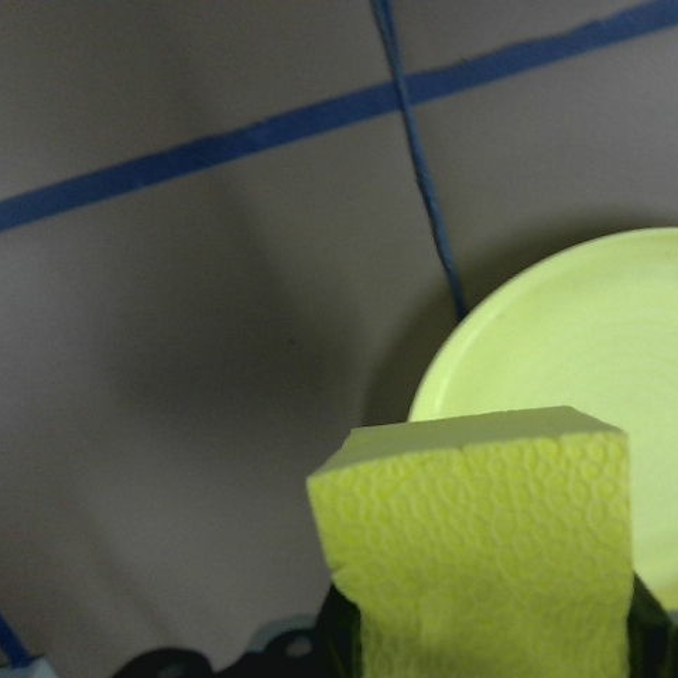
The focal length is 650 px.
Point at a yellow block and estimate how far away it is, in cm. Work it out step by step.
Location: (482, 544)
Endpoints: (325, 555), (630, 541)
Apparent size = sqrt((630 - 325)^2 + (555 - 541)^2) = 305 px
True size: about 5.9 cm
Depth = focal length * true size / apparent size = 650 * 5.9 / 305 = 12.6 cm
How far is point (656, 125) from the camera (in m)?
0.235
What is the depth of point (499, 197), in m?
0.241
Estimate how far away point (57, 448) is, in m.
0.264
